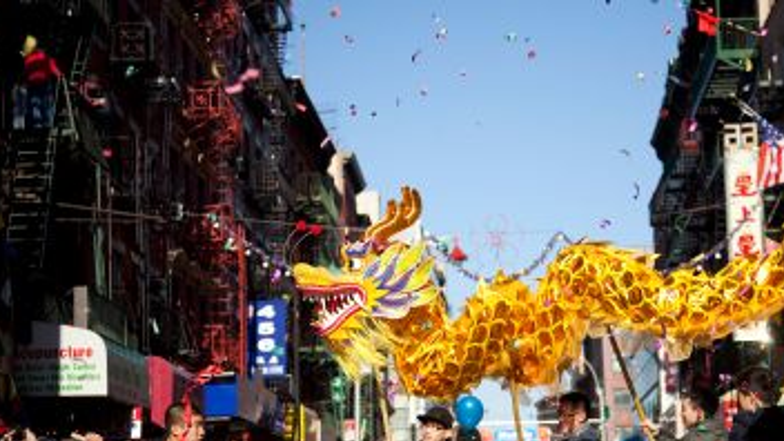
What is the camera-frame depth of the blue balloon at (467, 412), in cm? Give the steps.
Opposite edges: (468, 394), (468, 430)
Real size across the view ≈ 33.6 cm
Apparent size = 430 − 394 = 36 px
Focal length ≈ 1840 px
Distance from the camera = focal length × real size ÷ apparent size = 1840 × 33.6 ÷ 36 = 1717.3 cm
